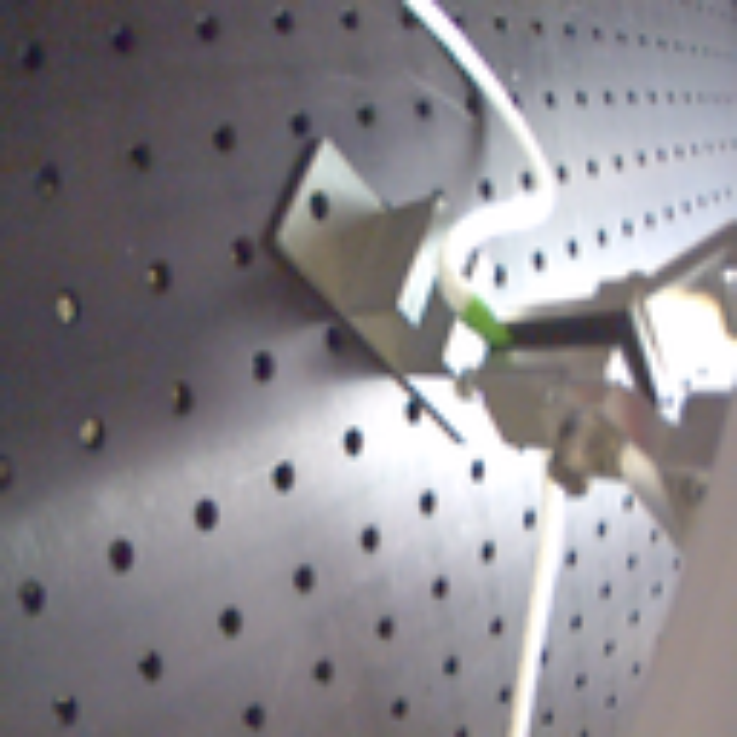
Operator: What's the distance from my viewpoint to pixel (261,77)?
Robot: 16.6 centimetres
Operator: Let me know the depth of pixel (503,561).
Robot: 22.7 centimetres
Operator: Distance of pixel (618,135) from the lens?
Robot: 27.5 centimetres
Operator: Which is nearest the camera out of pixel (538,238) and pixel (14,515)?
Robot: Pixel (14,515)
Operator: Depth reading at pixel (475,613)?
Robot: 21.9 centimetres
